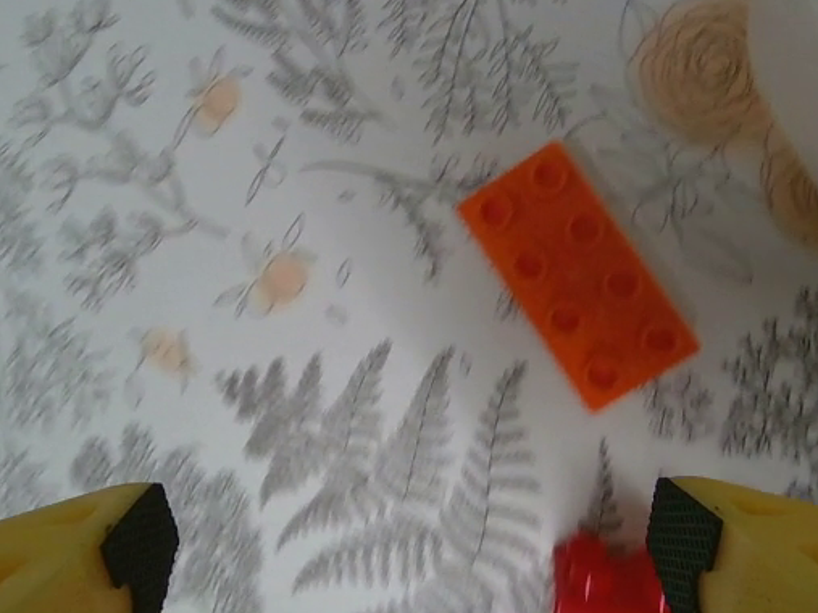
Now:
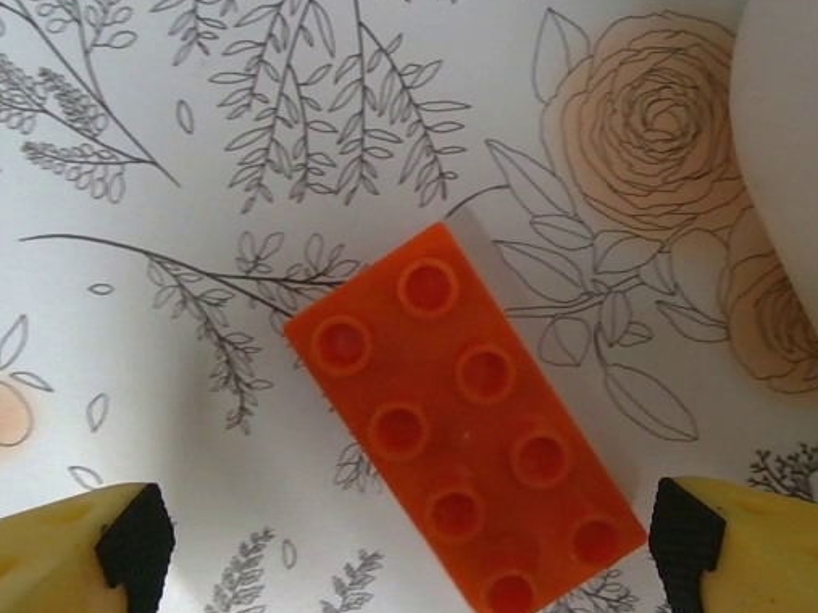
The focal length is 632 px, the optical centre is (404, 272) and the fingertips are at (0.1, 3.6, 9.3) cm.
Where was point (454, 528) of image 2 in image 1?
[564, 329]
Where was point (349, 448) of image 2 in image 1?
[504, 292]
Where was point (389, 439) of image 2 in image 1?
[525, 272]
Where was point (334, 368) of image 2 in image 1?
[492, 228]
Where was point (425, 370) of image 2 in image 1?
[546, 228]
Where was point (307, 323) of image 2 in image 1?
[475, 202]
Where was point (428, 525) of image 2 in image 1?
[547, 327]
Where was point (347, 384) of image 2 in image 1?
[497, 241]
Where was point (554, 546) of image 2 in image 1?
[633, 344]
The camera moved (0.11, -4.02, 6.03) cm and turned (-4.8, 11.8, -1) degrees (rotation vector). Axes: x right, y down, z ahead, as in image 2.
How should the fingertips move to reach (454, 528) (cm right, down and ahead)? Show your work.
In image 1: (564, 329)
Lens distortion: small
Corrected for the turn = (564, 329) rotated by (4.8, -11.8, 1) degrees = (430, 276)
Shift in y = 276 - 528 = -252 px
Pixels from centre = 276 - 272 = 4 px
Depth = (focal length * move down - pixels from centre * move ahead) / shift = (632 * (-4.02) - 4 * 6.03) / (-252) = (-2540.64 - 24.12) / (-252) = -2564.76 / (-252) = 10.2 cm
Right of the camera = (x - centre x) * depth / focal length = (454 - 404) * 10.2 / 632 = 0.8 cm
Down from the camera = (y - centre y) * depth / focal length = (528 - 272) * 10.2 / 632 = 4.1 cm
From the fingertips = (right, down, depth) - fingertips = (0.8, 4.1, 10.2) - (0.1, 3.6, 9.3) = (0.7, 0.5, 0.9) cm
Between the fingers? maybe
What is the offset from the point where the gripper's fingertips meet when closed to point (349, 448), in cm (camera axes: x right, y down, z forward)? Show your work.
In image 1: (504, 292)
Lens distortion: small
Corrected for the turn = (504, 292) rotated by (4.8, -11.8, 1) degrees = (373, 239)
Shift in y = 239 - 448 = -209 px
Pixels from centre = 239 - 272 = -33 px
Depth = (focal length * move down - pixels from centre * move ahead) / shift = (632 * (-4.02) - (-33) * 6.03) / (-209) = (-2540.64 - (-198.99)) / (-209) = -2341.65 / (-209) = 11.2 cm
Right of the camera = (x - centre x) * depth / focal length = (349 - 404) * 11.2 / 632 = -1.0 cm
Down from the camera = (y - centre y) * depth / focal length = (448 - 272) * 11.2 / 632 = 3.1 cm
From the fingertips = (right, down, depth) - fingertips = (-1.0, 3.1, 11.2) - (0.1, 3.6, 9.3) = (-1.1, -0.5, 1.9) cm
Between the fingers? no
